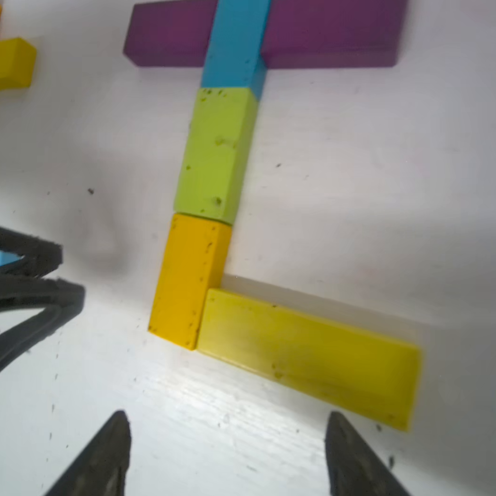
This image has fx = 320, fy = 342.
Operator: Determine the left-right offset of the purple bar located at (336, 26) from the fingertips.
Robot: right: 49 mm
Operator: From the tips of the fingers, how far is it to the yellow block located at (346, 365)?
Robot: about 57 mm
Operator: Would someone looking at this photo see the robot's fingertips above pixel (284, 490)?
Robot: yes
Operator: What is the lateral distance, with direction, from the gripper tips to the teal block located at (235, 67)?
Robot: right: 6 mm
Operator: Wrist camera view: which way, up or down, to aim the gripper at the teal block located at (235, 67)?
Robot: up
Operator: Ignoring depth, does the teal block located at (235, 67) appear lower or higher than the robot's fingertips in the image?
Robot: higher
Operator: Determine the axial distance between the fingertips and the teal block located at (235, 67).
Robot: about 115 mm
